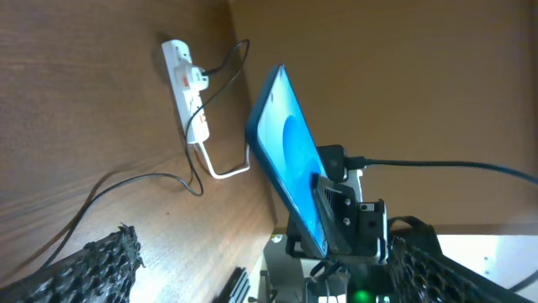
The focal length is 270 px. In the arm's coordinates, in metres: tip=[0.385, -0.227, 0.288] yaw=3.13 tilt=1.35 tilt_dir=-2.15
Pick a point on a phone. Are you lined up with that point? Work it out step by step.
Phone: pixel (279, 138)
Where the gripper would land if it went straight down: left of the image
Offset right in the image: about 0.050 m
Offset up in the image: about 0.079 m
Image right, in the arm's axes = (cos(yaw), sin(yaw)) = (cos(3.13), sin(3.13)) = (-1.000, 0.012)
Image up, in the arm's axes = (-sin(yaw), cos(yaw)) = (-0.012, -1.000)
Move = offset right * image right + offset up * image up = 0.050 * (-1.000, 0.012) + 0.079 * (-0.012, -1.000) = (-0.051, -0.078) m
New position = tip + move = (0.385, -0.227) + (-0.051, -0.078) = (0.334, -0.305) m
Distance to move = sqrt((-0.051)^2 + (-0.078)^2) = 0.093 m
Lined up (within 0.02 m)? 0.093 >= 0.02, so no
